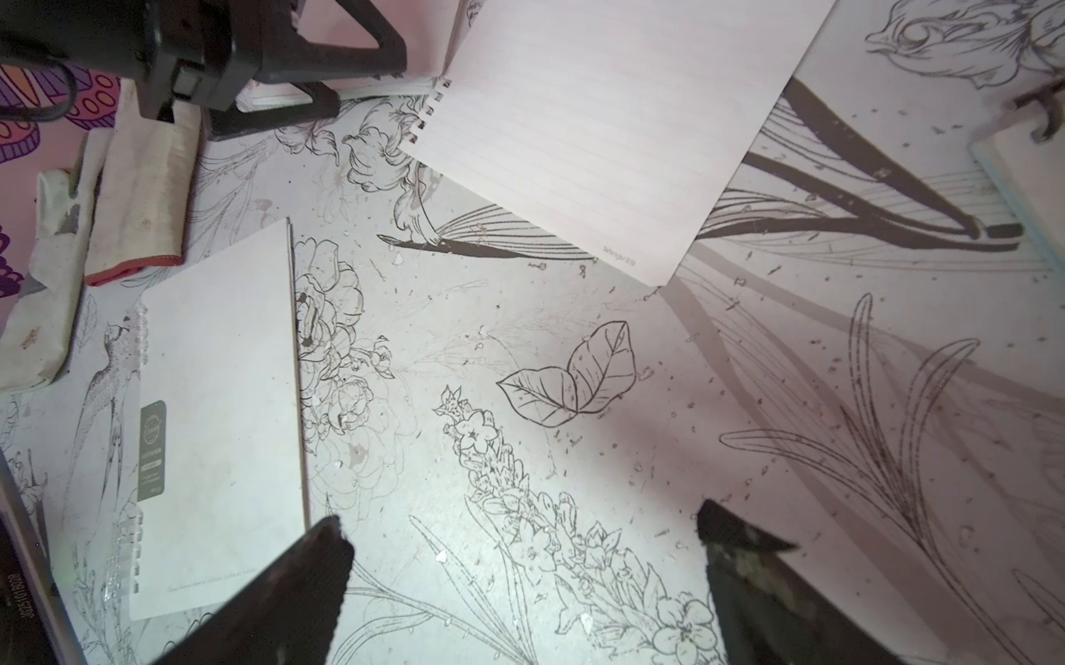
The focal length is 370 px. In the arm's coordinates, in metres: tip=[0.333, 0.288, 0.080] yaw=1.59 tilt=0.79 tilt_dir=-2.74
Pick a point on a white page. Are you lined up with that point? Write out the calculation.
White page: pixel (601, 112)
Where the gripper would land if it went straight down: (584, 497)
Gap right in the image ≈ 0.016 m
Gap up in the image ≈ 0.171 m
Image right, in the arm's axes = (cos(yaw), sin(yaw)) = (cos(1.59), sin(1.59)) = (-0.019, 1.000)
Image up, in the arm's axes = (-sin(yaw), cos(yaw)) = (-1.000, -0.019)
Move = gap right × image right + gap up × image up = 0.016 × (-0.019, 1.000) + 0.171 × (-1.000, -0.019) = (-0.171, 0.013) m
Goal = tip + move = (0.333, 0.288) + (-0.171, 0.013) = (0.162, 0.301) m
Distance to move = √((-0.171)² + 0.013²) = 0.171 m
Lined up (within 0.02 m)? 0.171 ≥ 0.02, so no
